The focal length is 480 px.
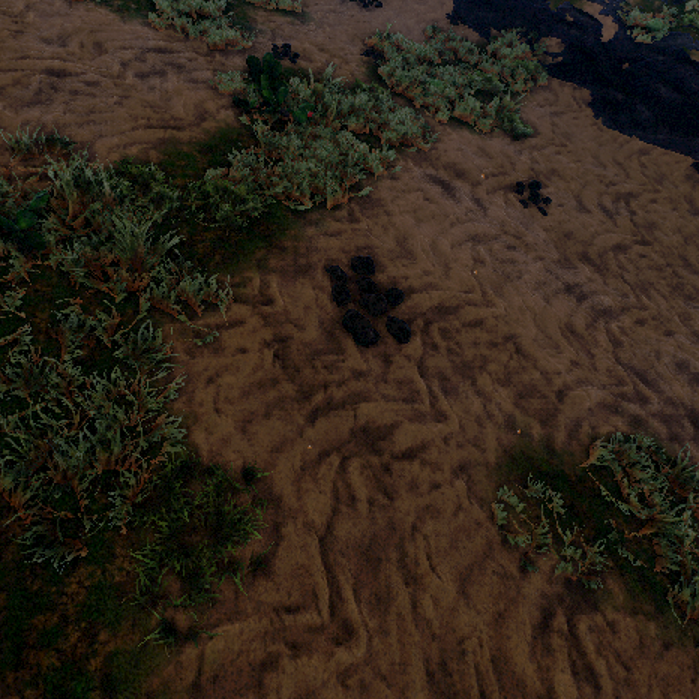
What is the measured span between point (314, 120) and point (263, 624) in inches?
180

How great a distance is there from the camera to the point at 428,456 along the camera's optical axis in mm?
3004

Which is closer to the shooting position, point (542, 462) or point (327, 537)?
point (327, 537)

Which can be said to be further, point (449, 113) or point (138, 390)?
point (449, 113)

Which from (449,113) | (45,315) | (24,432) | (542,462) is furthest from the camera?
(449,113)

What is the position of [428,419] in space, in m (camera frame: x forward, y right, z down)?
(3.19, 0.50, 0.43)

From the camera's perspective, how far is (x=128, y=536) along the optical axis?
2.20 metres

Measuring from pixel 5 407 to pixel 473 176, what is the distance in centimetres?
517

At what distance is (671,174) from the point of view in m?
7.11

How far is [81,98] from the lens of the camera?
4027mm

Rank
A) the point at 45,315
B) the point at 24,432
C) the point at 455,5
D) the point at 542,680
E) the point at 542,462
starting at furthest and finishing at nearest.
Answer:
the point at 455,5 → the point at 542,462 → the point at 45,315 → the point at 542,680 → the point at 24,432

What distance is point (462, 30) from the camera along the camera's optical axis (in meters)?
8.49

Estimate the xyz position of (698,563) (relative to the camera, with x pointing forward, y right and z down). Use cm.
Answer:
(323, 213, 129)

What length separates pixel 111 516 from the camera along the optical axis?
220 cm

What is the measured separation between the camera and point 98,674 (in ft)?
6.25

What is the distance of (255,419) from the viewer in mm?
2770

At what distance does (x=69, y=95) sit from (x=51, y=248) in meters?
2.06

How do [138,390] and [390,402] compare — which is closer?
[138,390]

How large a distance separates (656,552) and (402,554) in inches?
66.8

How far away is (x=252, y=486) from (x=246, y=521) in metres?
0.17

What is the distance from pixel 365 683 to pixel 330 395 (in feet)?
4.62

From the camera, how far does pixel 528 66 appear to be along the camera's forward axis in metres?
7.90

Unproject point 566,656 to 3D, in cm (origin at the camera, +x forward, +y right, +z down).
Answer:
(258, 105, 148)
